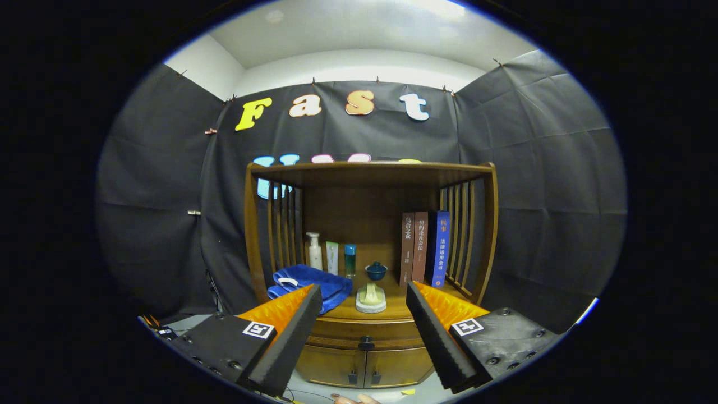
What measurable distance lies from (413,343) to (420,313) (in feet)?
1.286

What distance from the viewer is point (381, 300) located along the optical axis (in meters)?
0.392

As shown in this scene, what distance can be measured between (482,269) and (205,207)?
156.8cm

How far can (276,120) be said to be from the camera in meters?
1.113

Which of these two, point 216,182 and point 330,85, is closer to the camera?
point 216,182

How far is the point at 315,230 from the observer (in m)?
0.711

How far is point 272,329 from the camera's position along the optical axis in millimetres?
61

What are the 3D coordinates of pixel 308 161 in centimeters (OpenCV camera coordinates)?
(-34.9, -35.2, 109.9)

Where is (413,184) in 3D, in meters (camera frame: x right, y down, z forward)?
(0.166, -0.096, 0.588)

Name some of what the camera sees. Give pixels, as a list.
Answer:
- cabinet (370, 264)

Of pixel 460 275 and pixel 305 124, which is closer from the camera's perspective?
pixel 460 275

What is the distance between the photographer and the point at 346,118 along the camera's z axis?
1.146 metres

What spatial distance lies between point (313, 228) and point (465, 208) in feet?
1.828

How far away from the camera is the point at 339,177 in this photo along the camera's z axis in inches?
18.78

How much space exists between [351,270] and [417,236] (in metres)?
0.268

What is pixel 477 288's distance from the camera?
0.343m

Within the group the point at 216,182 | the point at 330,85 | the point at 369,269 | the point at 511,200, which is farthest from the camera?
the point at 330,85

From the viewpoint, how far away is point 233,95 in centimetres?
107.9
